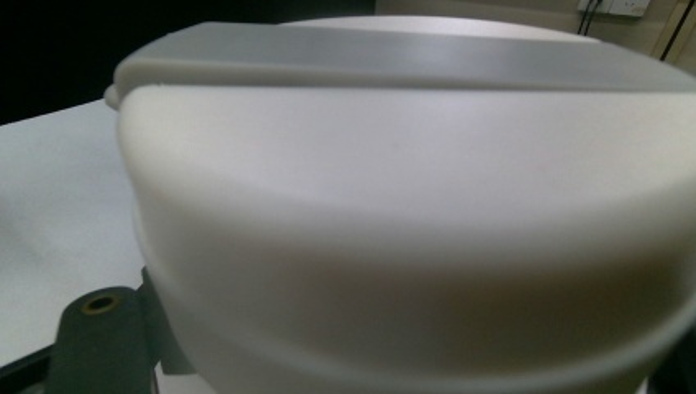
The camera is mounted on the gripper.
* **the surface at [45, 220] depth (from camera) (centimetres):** 23.1
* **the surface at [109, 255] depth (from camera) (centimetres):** 20.7
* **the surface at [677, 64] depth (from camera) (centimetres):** 104.3
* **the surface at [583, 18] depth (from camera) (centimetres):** 112.6
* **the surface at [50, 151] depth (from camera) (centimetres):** 30.3
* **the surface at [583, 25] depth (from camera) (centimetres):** 113.4
